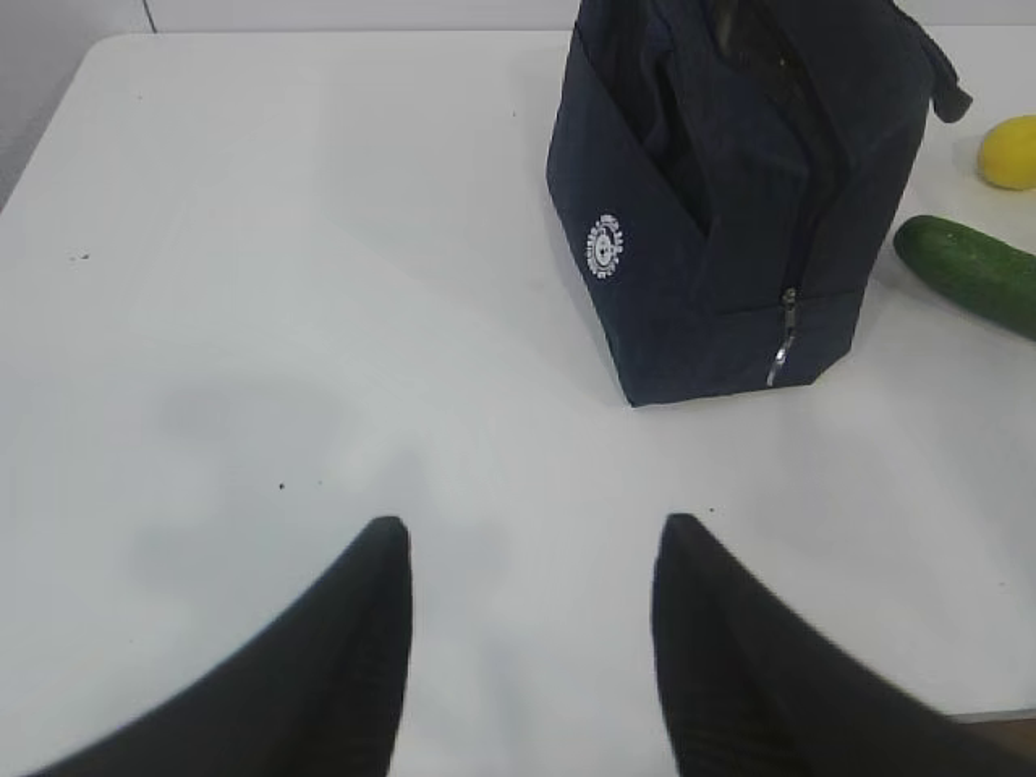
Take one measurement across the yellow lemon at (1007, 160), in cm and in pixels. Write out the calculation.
Real span ≈ 4.1 cm
Endpoints: (1007, 122), (1007, 188)
Span in the image = 188 − 122 = 66 px
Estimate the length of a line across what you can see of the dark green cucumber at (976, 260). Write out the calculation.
Real span ≈ 3.9 cm
Endpoints: (957, 303), (988, 237)
Span in the image = √((988 − 957)² + (303 − 237)²) = 73 px
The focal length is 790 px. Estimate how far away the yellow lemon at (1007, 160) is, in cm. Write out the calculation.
Distance from the camera = focal length × real span ÷ span in the image = 790 × 4.1 ÷ 66 = 49.1 cm
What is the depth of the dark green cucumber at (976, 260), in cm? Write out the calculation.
Distance from the camera = focal length × real span ÷ span in the image = 790 × 3.9 ÷ 73 = 42.2 cm
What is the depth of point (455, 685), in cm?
31.0
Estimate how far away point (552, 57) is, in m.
0.58
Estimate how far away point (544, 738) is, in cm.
29.9
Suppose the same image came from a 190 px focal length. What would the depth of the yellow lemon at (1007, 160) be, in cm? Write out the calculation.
Distance from the camera = focal length × real span ÷ span in the image = 190 × 4.1 ÷ 66 = 11.8 cm
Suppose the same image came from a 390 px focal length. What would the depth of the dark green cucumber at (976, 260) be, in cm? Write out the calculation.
Distance from the camera = focal length × real span ÷ span in the image = 390 × 3.9 ÷ 73 = 20.8 cm
